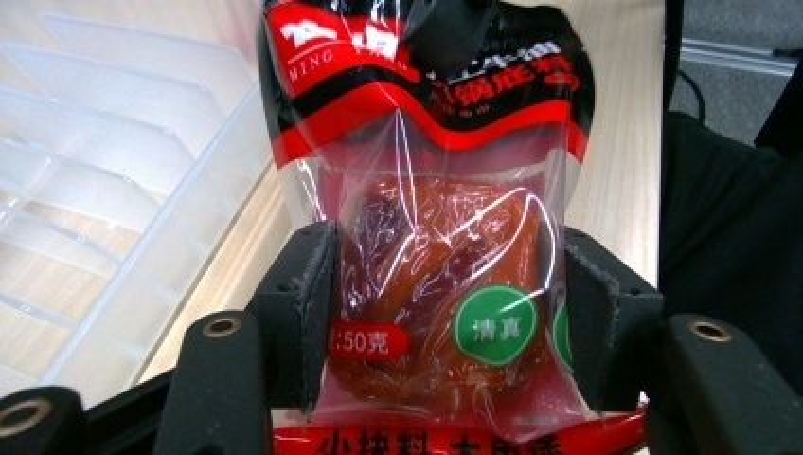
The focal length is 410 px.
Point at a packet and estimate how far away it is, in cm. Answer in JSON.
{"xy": [427, 156], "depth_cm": 9.1}
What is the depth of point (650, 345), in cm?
7.1
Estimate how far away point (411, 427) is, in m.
0.08
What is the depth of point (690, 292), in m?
0.23
